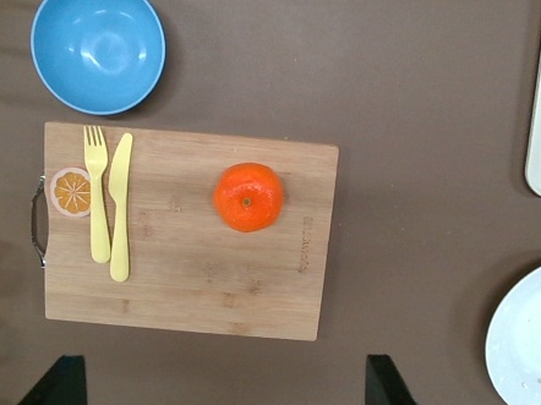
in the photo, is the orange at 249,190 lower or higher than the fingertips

Higher

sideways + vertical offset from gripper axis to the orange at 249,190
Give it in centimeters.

Right by 0.1cm, up by 3.0cm

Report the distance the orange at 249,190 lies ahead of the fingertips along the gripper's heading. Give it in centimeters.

About 32.1cm

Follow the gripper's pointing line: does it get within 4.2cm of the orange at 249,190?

Yes

